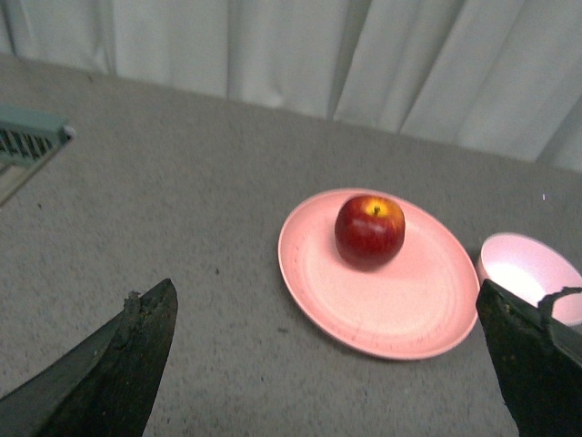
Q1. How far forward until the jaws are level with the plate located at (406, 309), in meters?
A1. 0.208 meters

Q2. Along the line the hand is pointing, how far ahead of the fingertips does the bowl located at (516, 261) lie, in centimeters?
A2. 28.1 centimeters

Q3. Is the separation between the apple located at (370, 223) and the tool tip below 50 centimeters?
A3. yes

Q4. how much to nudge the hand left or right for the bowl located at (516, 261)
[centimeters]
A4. right by 26.8 centimeters

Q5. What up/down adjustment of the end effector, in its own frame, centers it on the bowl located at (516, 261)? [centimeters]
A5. down by 19.5 centimeters

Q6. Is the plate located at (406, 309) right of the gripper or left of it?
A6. right

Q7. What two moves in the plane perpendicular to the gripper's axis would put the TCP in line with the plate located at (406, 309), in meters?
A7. right by 0.114 meters, then down by 0.205 meters

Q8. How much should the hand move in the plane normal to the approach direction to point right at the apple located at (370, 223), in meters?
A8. right by 0.071 meters, then down by 0.116 meters

